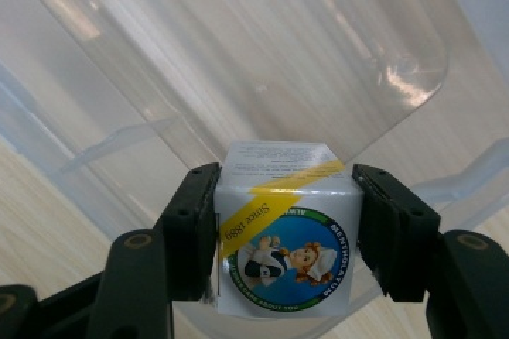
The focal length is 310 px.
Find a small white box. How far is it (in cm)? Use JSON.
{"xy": [287, 195], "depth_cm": 8.1}
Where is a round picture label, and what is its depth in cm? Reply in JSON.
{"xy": [287, 267], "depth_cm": 8.5}
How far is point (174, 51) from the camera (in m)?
0.183
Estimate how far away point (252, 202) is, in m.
0.081
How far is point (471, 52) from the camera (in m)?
0.193
